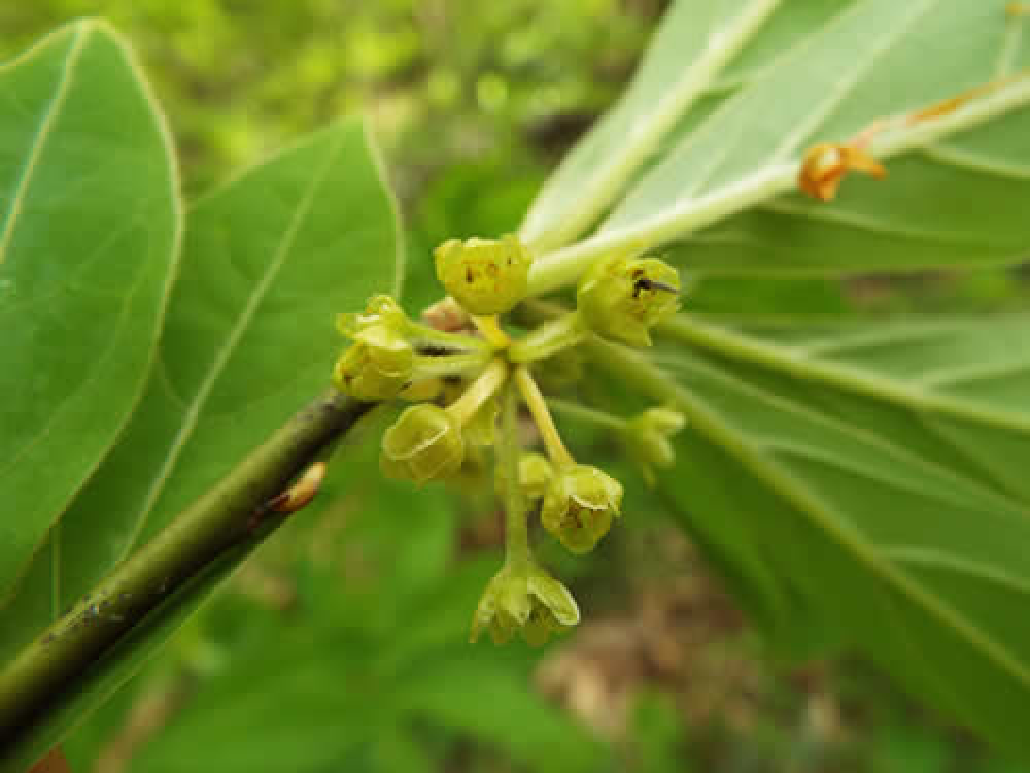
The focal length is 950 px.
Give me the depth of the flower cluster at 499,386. 0.050 m
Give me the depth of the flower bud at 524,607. 0.050 m
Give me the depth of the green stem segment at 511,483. 0.050 m
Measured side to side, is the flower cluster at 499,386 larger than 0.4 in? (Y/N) Y
